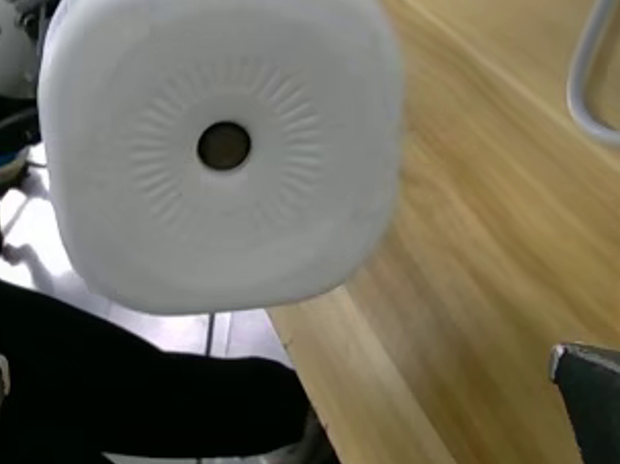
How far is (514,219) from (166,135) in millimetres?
273

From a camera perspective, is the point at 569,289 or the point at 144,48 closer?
the point at 144,48

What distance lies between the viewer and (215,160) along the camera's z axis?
0.121 metres

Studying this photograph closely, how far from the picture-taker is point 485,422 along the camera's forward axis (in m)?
0.330

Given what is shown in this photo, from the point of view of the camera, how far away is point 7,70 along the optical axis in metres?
0.313

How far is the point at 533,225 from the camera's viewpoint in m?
0.358

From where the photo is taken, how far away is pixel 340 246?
0.130m

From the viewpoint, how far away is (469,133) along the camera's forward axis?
1.337ft

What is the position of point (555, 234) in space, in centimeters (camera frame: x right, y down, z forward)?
(10.1, 0.2, 34.7)

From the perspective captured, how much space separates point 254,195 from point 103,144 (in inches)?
0.96

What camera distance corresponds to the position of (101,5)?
0.106 metres

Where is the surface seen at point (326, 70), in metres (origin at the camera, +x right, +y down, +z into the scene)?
(0.002, -0.022, 0.115)

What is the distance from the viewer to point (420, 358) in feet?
1.204

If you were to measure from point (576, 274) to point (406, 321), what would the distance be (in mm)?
83

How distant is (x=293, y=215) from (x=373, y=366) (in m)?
0.269

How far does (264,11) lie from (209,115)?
17mm

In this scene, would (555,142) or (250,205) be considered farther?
(555,142)

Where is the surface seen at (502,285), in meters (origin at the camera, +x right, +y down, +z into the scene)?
(0.082, 0.024, 0.355)

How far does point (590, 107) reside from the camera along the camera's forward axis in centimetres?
36.3

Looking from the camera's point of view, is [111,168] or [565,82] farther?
[565,82]

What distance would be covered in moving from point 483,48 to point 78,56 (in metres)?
0.348
